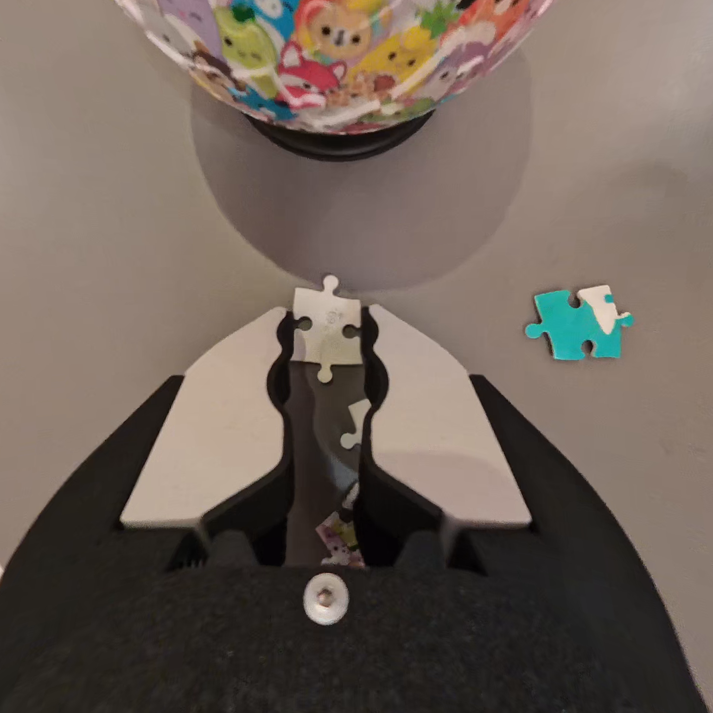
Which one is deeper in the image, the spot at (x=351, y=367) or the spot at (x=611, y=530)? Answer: spot at (x=351, y=367)
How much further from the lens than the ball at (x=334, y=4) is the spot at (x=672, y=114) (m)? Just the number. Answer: 0.091
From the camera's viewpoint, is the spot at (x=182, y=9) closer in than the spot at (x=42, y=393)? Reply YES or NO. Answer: YES
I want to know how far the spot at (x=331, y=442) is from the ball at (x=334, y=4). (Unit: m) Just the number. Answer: 0.126
